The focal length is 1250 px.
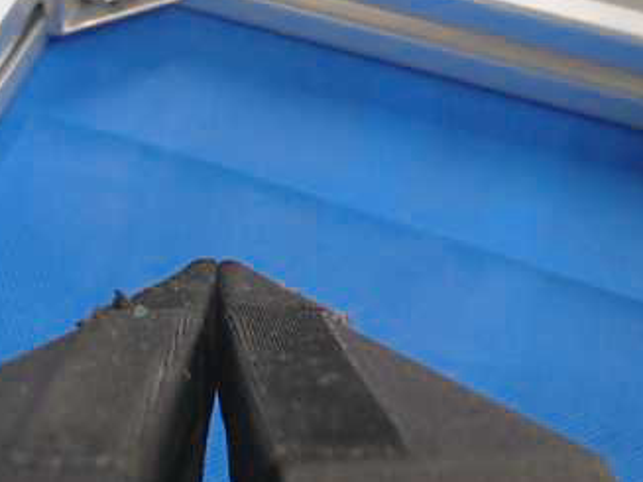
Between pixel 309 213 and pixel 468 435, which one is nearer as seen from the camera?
pixel 468 435

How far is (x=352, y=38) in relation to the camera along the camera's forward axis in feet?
1.104

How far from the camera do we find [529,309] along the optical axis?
29.0 centimetres

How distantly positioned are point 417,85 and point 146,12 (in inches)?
3.06

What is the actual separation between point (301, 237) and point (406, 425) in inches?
8.39

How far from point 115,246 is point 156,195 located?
1.9 centimetres

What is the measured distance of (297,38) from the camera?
1.126 feet

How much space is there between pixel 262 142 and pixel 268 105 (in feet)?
0.046

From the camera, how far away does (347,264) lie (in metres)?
0.292

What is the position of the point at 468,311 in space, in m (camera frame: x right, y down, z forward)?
(0.033, 0.016, 0.287)

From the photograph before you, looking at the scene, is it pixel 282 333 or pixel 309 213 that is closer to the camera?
pixel 282 333

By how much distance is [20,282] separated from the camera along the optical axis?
0.277m

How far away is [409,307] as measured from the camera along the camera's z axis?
0.286 m

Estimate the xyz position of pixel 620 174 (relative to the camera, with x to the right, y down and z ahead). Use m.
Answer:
(0.075, -0.017, 0.322)

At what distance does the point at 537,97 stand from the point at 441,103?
25 millimetres

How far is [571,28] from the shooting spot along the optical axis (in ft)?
1.049

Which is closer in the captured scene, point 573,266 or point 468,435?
point 468,435

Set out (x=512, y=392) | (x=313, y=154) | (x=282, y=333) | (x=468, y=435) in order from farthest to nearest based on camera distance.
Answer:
(x=313, y=154)
(x=512, y=392)
(x=282, y=333)
(x=468, y=435)

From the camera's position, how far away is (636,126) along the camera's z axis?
1.094 ft

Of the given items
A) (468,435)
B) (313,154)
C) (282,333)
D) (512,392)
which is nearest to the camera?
(468,435)

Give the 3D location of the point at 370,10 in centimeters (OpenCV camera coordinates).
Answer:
(1.3, -6.2, 33.8)

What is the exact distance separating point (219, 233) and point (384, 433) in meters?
0.214

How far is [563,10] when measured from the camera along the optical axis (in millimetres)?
319
